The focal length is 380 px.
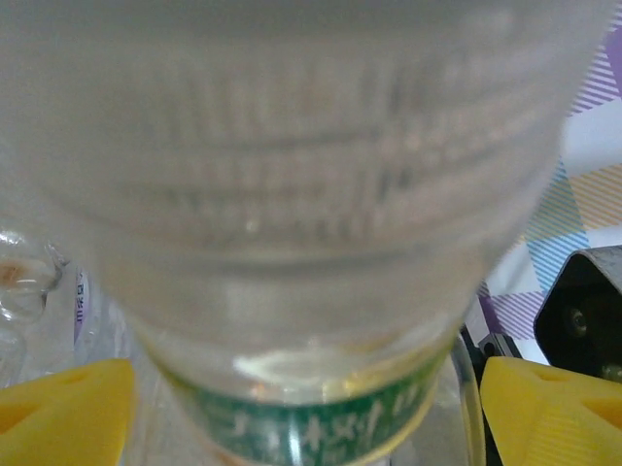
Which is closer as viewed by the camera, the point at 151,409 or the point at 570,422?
the point at 570,422

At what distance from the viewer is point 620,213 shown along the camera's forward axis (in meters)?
0.552

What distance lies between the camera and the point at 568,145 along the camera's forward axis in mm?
577

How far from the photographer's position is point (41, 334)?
255 millimetres

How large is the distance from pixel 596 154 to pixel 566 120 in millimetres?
66

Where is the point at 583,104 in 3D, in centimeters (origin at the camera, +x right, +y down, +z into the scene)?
(40.7, -19.0, 55.3)

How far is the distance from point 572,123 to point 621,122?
5.7cm

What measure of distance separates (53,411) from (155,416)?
0.258m

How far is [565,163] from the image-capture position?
585mm

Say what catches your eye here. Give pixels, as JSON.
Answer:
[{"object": "green-label bottle", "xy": [302, 244]}]

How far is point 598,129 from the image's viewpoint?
548 mm

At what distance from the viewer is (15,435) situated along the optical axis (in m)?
0.060

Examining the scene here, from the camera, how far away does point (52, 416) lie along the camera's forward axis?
6.5 cm

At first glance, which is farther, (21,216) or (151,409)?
(151,409)

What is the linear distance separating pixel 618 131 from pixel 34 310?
2.332 feet

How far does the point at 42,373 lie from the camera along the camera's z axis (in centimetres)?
25.1

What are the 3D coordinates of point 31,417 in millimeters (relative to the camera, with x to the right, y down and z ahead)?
(-47, 32, 65)

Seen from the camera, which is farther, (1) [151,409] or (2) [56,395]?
(1) [151,409]
